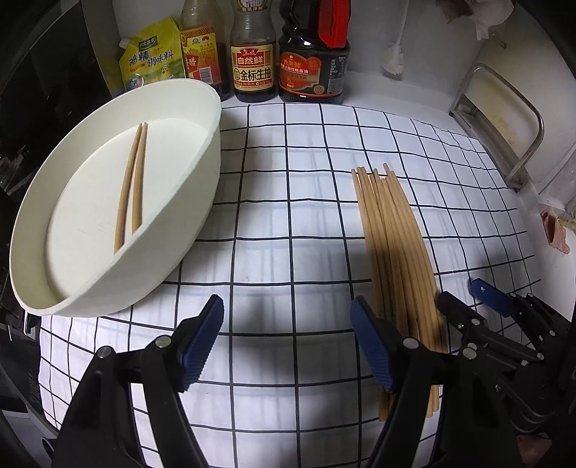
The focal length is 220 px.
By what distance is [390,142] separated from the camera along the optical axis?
23.9 cm

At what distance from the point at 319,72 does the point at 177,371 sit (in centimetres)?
32.0

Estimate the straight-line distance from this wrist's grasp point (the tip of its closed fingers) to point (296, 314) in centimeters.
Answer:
3.4

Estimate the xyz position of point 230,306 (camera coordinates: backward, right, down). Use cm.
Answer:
(-15.8, -4.3, 4.9)

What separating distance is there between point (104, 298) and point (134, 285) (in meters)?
0.02

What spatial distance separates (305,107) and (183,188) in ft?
0.70

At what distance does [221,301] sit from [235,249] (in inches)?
2.88

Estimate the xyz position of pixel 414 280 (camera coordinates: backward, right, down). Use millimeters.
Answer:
(-166, 110, 33)

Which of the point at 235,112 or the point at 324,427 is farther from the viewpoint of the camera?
the point at 235,112

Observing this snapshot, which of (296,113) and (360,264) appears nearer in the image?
(360,264)

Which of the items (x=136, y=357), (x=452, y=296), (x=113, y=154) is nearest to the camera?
(x=136, y=357)

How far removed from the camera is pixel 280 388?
0.434ft

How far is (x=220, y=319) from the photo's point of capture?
0.353 ft

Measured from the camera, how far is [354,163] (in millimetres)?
227

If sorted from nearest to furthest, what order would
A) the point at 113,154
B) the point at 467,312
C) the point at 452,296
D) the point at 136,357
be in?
the point at 136,357, the point at 467,312, the point at 452,296, the point at 113,154

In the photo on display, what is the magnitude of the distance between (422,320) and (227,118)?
31.0 centimetres

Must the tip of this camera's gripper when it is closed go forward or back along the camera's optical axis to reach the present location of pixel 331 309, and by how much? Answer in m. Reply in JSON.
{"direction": "forward", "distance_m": 0.029}

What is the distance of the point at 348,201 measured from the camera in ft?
0.67

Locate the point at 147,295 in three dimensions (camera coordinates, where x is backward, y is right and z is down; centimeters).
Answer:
(-15.7, -12.0, 4.6)

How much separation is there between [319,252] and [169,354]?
0.14 metres

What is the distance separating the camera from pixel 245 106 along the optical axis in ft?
0.82

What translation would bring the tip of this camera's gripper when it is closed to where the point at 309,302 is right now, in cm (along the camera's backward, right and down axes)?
(-3.1, 1.7, 1.1)

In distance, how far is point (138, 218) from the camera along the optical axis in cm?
16.0

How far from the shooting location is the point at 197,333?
8.1cm

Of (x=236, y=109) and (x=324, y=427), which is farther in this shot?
(x=236, y=109)

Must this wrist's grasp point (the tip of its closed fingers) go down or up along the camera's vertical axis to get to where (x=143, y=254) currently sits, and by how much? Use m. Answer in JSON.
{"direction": "up", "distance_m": 0.028}

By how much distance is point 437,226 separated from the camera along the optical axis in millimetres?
197
